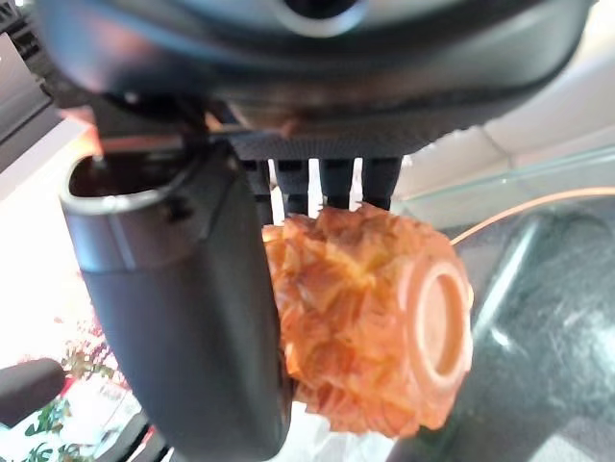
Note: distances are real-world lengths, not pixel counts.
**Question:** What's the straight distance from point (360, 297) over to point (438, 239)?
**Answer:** ~38 mm

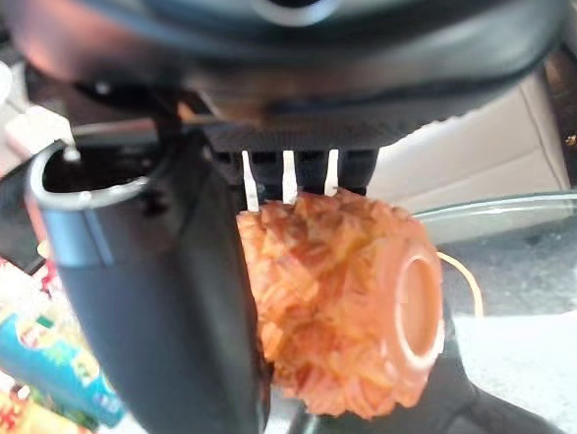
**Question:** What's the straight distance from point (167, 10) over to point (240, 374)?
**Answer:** ~72 mm

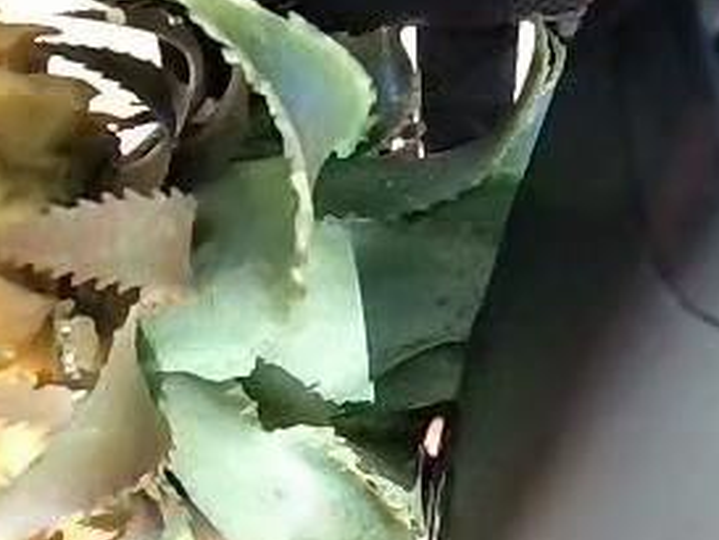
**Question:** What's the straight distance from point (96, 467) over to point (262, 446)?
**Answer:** ~17 mm

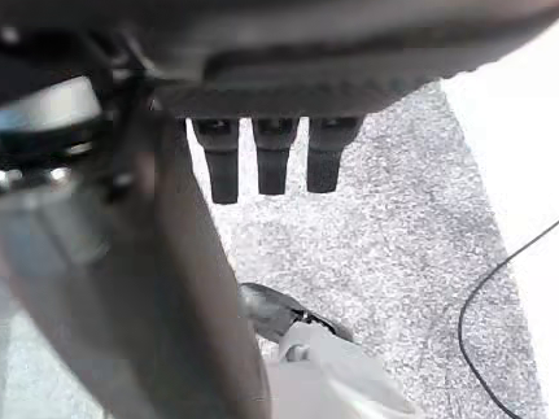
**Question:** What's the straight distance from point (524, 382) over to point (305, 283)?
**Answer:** ~303 mm

